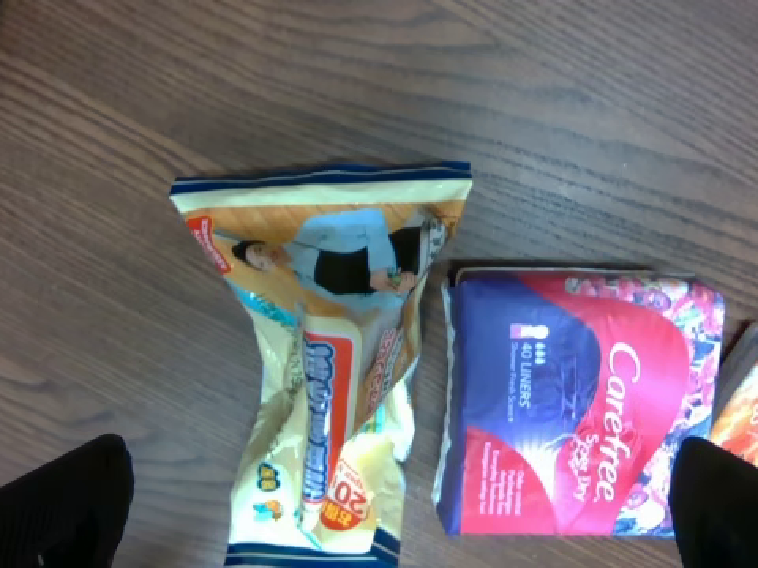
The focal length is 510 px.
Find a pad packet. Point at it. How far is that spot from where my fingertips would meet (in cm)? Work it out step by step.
Where the fingertips would meet: pixel (388, 467), depth ~ 9.5 cm
Pad packet: pixel (586, 347), depth ~ 22.7 cm
Forward = object depth - fingertip depth = 22.7 - 9.5 = 13.2 cm
Right of the fingertips ~ 8.7 cm
Down from the fingertips ~ -0.6 cm
Straight-line distance = sqrt(forward**2 + right**2 + down**2) = sqrt(13.2**2 + 8.7**2 + (-0.6)**2) = 15.8 cm
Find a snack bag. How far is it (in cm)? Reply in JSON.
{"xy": [322, 237], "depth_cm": 21.9}
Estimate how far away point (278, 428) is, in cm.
25.8
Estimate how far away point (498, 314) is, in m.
0.229
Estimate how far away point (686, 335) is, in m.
0.226
